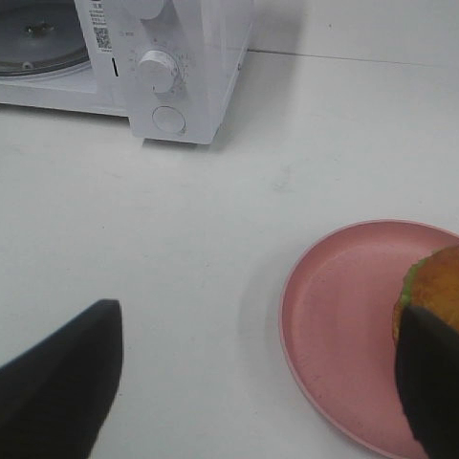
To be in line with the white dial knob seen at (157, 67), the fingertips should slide 9 cm left.
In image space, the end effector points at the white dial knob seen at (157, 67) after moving up.
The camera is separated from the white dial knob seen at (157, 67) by 45 cm.
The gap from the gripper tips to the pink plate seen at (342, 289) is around 30 cm.
